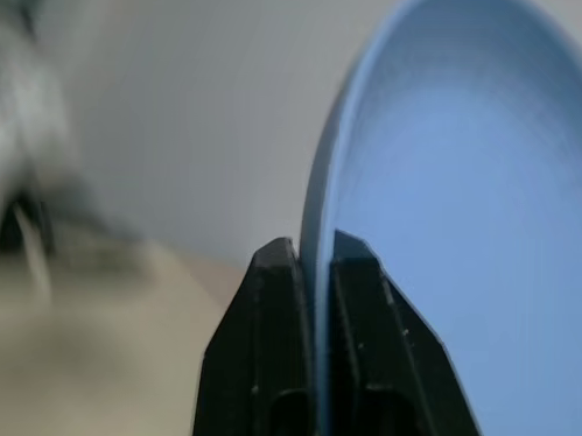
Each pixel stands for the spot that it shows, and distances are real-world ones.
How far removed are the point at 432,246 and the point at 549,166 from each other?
78 mm

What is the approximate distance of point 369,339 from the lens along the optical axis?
6.6cm

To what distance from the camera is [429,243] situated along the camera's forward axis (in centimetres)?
13.9

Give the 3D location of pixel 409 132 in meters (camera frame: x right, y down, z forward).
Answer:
(0.034, -0.025, 0.135)

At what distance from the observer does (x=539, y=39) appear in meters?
0.166

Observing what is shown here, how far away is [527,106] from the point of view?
173mm

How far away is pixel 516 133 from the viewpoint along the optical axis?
0.560 ft

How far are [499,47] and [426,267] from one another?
0.080m

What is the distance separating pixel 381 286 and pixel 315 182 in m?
0.023

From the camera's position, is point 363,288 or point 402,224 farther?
point 402,224

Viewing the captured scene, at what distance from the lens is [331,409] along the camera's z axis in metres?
0.070

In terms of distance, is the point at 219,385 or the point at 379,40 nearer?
the point at 219,385

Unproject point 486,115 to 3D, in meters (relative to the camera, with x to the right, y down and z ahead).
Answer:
(0.066, -0.035, 0.160)

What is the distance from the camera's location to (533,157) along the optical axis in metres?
0.177

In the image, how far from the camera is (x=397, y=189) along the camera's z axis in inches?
5.15

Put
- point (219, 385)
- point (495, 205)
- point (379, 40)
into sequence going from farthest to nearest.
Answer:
1. point (495, 205)
2. point (379, 40)
3. point (219, 385)

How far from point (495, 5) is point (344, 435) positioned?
0.444 ft

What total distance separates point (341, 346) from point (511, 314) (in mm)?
113

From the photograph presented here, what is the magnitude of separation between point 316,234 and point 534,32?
13.3cm

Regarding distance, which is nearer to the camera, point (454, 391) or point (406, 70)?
point (454, 391)

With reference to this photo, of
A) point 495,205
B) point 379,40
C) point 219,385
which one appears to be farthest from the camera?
point 495,205

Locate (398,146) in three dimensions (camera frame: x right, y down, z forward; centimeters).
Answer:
(3.0, -2.0, 13.1)

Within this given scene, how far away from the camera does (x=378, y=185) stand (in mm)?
125
